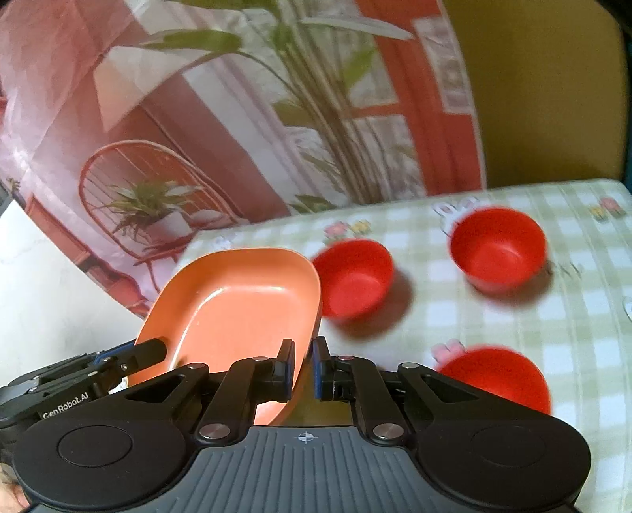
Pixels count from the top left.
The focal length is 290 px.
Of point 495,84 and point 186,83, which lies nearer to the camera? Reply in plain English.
The closer one is point 495,84.
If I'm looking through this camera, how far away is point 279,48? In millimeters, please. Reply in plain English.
It's 332 millimetres away.
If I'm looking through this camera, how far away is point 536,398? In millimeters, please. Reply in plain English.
About 171 millimetres.
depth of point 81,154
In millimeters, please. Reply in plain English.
The depth is 507 millimetres.
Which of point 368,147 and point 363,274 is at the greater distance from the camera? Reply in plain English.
Probably point 368,147.
